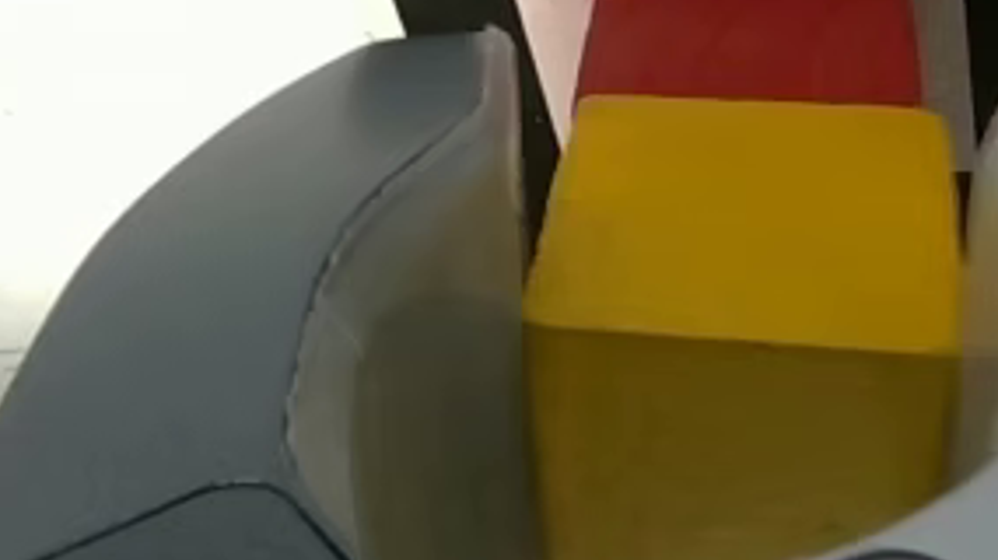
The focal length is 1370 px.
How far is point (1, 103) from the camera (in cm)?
22.7
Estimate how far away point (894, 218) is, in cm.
12.9
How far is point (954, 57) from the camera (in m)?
0.191
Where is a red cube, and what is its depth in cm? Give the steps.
Position in the image: (726, 22)
Opposite edges: (595, 17), (913, 24)
Apparent size = √((913 - 595)² + (24 - 17)²) = 318 px
Physical size ≈ 3.9 cm
Depth = focal length × physical size / apparent size = 1370 × 3.9 / 318 = 16.8 cm
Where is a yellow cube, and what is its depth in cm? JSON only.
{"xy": [744, 278], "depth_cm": 12.6}
